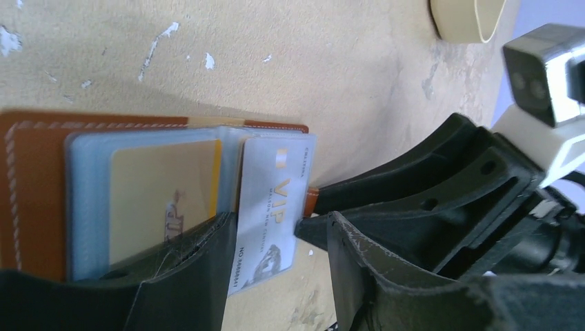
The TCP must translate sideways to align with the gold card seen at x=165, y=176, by 4.5 cm left.
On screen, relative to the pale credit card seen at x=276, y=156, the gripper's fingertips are lower.
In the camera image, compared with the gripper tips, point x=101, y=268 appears lower.
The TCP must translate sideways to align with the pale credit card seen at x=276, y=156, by 0.3 cm left.
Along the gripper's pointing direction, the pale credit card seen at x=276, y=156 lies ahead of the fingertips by 3.2 cm.
